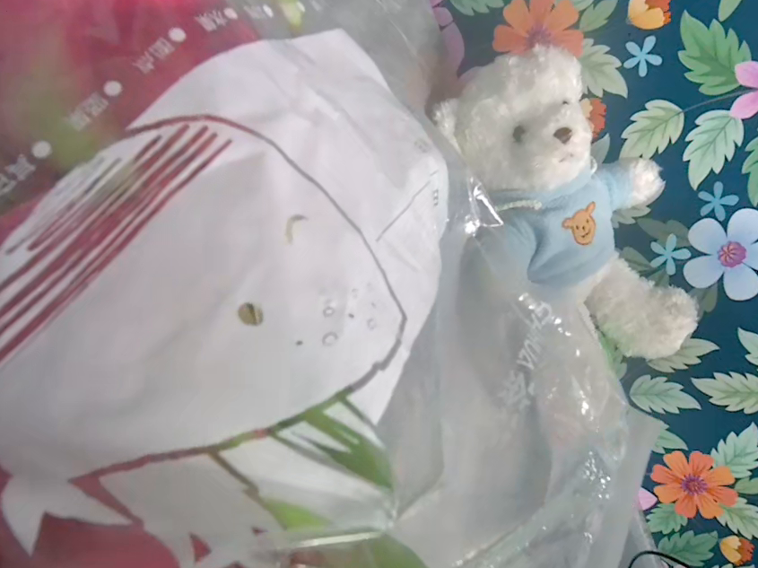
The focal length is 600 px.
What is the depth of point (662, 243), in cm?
63.3
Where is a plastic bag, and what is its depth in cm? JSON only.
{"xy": [39, 240], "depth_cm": 11.0}
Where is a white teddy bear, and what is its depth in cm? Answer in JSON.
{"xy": [518, 128], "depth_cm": 49.4}
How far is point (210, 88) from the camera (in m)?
0.126
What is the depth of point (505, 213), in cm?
52.3
